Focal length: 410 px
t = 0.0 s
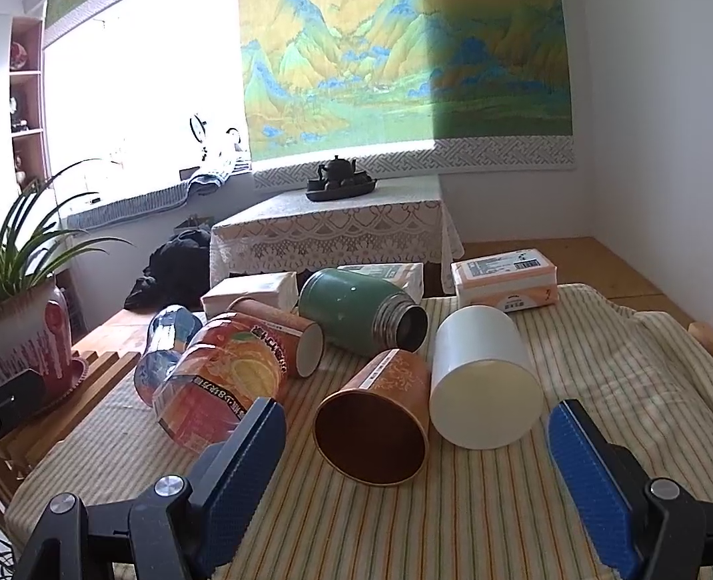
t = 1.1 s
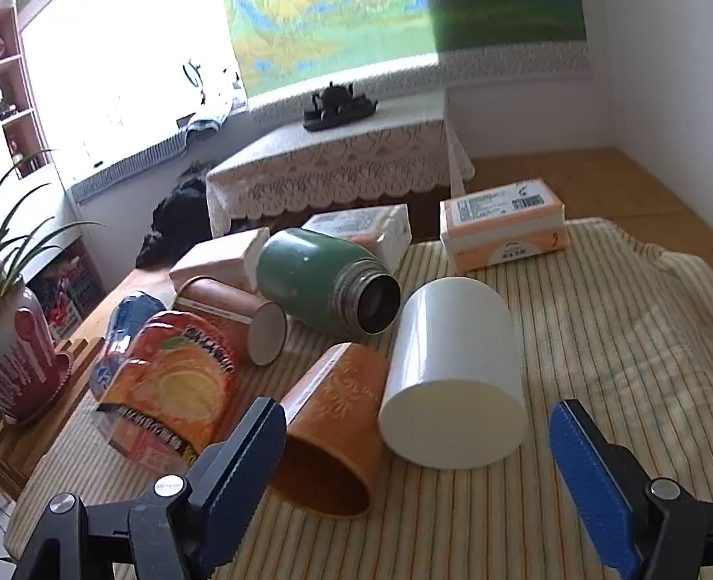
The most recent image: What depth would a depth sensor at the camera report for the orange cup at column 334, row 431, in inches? 7in
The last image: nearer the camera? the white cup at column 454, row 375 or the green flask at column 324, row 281 the white cup
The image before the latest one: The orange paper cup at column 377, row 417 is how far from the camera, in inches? 10in
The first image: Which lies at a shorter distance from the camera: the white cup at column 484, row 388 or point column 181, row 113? the white cup at column 484, row 388
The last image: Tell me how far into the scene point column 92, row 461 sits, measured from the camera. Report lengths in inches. 11in
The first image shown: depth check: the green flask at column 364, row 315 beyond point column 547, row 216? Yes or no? no
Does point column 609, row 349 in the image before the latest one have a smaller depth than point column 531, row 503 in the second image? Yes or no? no
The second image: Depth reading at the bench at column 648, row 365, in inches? 8in
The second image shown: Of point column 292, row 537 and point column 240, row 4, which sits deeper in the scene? point column 240, row 4
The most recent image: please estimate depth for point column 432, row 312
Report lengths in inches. 9in
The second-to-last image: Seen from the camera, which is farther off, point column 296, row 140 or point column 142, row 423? point column 296, row 140
